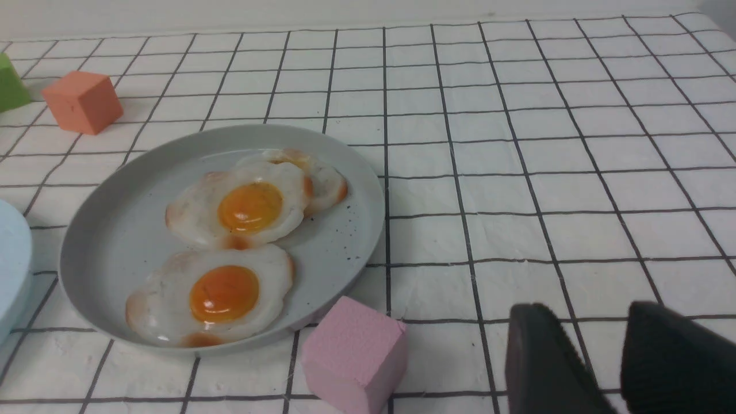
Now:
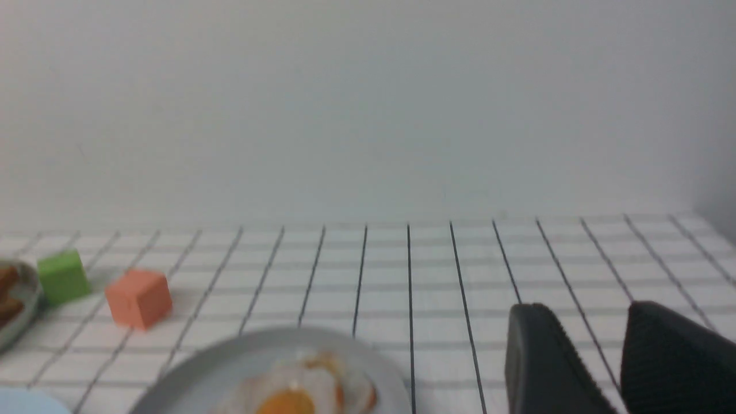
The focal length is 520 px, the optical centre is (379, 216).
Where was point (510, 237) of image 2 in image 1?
[496, 37]
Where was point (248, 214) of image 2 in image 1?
[202, 15]
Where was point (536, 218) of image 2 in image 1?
[525, 17]
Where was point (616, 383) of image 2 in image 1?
[600, 172]
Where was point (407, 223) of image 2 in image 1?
[382, 25]
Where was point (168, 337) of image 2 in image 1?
[121, 141]
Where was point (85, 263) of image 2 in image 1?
[20, 70]
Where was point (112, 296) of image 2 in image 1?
[52, 99]
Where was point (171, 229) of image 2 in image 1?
[116, 35]
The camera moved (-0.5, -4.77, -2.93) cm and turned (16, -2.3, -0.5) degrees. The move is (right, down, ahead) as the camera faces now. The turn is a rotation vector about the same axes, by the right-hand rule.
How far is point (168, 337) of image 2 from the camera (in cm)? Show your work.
Same point in image 1: (121, 141)
Lens distortion: small
Corrected for the turn = (121, 141) rotated by (-16, 2.3, 0.5) degrees = (147, 285)
Disparity in y = 285 - 337 = -52 px
Pixels from centre = 285 - 216 = 69 px
Depth = (focal length · move down - pixels from centre · move ahead) / disparity = (520 · (-4.77) - 69 · (-2.93)) / (-52) = (-2480.4 - (-202.17)) / (-52) = -2278.23 / (-52) = 43.8 cm
